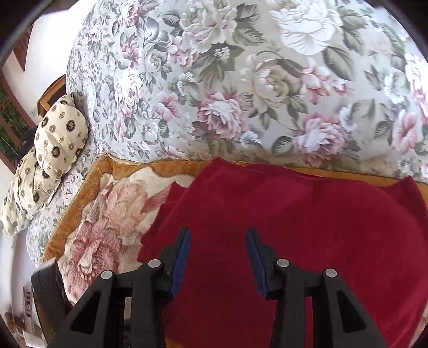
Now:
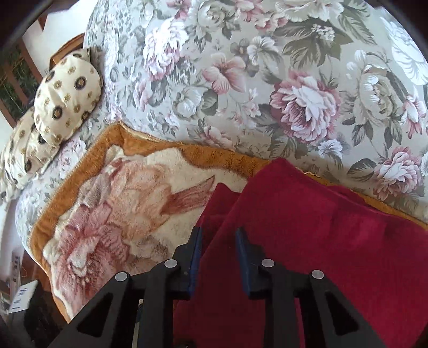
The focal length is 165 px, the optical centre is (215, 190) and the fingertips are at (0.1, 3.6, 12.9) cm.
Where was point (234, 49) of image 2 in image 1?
[170, 87]
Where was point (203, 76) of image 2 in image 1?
[156, 111]
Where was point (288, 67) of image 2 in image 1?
[203, 90]
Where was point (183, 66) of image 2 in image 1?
[142, 105]
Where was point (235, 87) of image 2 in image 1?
[175, 115]
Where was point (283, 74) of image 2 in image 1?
[201, 97]
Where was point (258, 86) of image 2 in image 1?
[188, 110]
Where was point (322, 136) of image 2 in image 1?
[239, 132]
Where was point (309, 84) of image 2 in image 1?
[218, 98]
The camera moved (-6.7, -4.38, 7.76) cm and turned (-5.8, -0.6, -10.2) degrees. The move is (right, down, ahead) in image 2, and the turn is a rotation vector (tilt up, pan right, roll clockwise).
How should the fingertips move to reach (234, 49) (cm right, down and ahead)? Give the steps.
In image 1: (170, 87)
Lens distortion: too large to triangulate
Depth ≈ 15.1 cm
Right of the camera ≈ 2.3 cm
Down from the camera ≈ -17.6 cm
From the fingertips = (right, down, depth) - fingertips = (2.3, -17.6, 15.1) - (0.1, 3.6, 12.9) = (2.2, -21.2, 2.2) cm
Between the fingers? no
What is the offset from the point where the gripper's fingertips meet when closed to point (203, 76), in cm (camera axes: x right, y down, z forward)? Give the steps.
In image 1: (156, 111)
Lens distortion: too large to triangulate
Depth ≈ 19.2 cm
Right of the camera ≈ -1.6 cm
Down from the camera ≈ -16.0 cm
From the fingertips = (right, down, depth) - fingertips = (-1.6, -16.0, 19.2) - (0.1, 3.6, 12.9) = (-1.7, -19.6, 6.3) cm
Between the fingers? no
